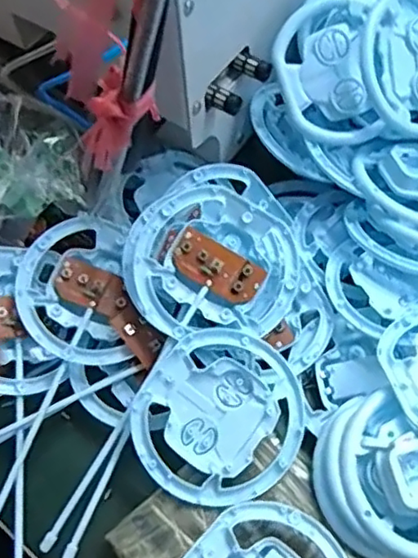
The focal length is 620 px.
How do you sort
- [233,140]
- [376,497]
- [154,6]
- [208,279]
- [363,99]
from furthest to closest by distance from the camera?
[233,140] > [363,99] > [208,279] > [376,497] > [154,6]

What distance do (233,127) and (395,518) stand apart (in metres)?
0.314

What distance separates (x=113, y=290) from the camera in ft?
1.432

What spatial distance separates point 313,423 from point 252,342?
7.1 cm

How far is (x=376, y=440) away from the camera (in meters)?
0.358

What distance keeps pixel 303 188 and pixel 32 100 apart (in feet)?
0.715

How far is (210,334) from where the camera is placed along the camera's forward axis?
398mm

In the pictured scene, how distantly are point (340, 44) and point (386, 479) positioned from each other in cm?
30.4

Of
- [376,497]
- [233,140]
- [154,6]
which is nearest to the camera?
[154,6]

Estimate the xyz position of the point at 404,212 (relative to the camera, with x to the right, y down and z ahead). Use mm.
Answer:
(142, -49, 438)

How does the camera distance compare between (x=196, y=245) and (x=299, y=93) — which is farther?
(x=299, y=93)

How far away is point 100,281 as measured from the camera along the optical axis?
436 millimetres

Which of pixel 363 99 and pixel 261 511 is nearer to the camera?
pixel 261 511

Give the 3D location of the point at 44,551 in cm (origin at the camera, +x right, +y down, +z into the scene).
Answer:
(-10.1, 16.8, 38.9)

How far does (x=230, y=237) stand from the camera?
0.422 metres

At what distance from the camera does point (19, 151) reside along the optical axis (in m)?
0.458

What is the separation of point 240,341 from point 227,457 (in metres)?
0.072

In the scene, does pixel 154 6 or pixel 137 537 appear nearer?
pixel 154 6

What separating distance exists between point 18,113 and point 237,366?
0.786 ft

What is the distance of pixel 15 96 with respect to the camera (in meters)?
0.453

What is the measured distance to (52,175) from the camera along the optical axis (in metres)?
0.458

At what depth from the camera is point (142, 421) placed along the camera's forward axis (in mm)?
387

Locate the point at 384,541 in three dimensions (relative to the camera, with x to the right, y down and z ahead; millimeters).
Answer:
(100, 150, 345)
